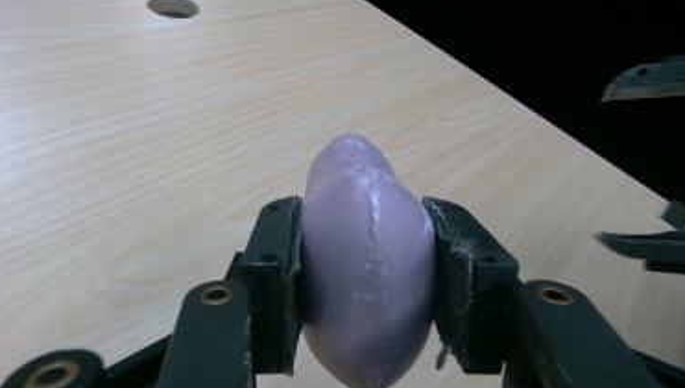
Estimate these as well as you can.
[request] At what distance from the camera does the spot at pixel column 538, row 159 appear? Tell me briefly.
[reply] Close to 407 mm.
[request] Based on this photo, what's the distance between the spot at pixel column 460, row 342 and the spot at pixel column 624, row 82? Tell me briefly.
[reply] That's roughly 156 mm.
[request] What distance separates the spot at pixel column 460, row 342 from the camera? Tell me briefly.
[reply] Estimated at 76 mm.
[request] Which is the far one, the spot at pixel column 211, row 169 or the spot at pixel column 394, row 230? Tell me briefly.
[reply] Probably the spot at pixel column 211, row 169.
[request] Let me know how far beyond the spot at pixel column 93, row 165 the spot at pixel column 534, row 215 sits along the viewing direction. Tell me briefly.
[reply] 92 mm more distance.
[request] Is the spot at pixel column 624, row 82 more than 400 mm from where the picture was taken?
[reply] Nope.
